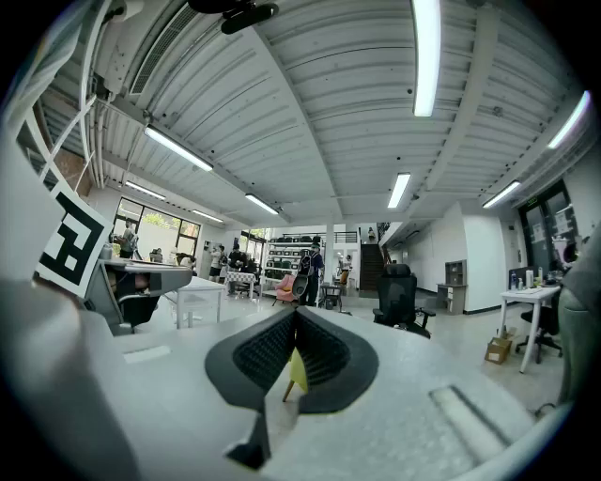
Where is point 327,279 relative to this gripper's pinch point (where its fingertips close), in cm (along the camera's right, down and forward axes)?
(86.0, 116.5, 383.6)

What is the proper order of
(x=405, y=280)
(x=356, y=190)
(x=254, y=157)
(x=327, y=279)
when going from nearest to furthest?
(x=405, y=280) → (x=254, y=157) → (x=356, y=190) → (x=327, y=279)

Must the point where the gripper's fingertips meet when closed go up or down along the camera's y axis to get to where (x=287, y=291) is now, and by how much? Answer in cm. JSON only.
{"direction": "down", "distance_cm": 137.0}

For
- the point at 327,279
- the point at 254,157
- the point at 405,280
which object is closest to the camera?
the point at 405,280

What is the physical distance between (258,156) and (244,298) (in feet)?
12.005

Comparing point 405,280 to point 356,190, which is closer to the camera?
point 405,280

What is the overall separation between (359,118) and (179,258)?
19.290 feet

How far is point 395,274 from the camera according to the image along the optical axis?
1494 millimetres

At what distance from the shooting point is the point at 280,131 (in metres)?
1.672

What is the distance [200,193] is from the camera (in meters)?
3.402

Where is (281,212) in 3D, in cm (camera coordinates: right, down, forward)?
(-50.9, -76.0, 434.3)

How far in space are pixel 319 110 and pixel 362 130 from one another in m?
0.626

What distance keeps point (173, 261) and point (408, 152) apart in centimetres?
682.8

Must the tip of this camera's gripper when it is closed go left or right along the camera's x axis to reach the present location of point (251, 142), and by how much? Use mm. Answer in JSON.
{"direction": "left", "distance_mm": 693}

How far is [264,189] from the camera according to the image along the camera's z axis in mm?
3197

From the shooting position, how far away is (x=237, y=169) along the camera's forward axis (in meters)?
2.489

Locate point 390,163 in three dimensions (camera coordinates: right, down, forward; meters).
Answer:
(1.554, -1.232, 1.981)

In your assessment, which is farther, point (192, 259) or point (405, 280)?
point (192, 259)

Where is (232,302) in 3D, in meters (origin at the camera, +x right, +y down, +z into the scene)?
(-1.676, 1.668, 3.278)

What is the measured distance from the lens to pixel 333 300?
12.050 feet

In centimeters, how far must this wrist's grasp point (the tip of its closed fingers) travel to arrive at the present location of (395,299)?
183.6

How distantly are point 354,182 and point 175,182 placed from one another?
425.4 centimetres

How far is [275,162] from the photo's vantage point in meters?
2.289

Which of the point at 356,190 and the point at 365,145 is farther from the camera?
the point at 356,190

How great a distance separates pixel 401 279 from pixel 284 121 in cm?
242.7

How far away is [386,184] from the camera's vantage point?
2.539m

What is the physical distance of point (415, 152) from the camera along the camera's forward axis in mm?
1614
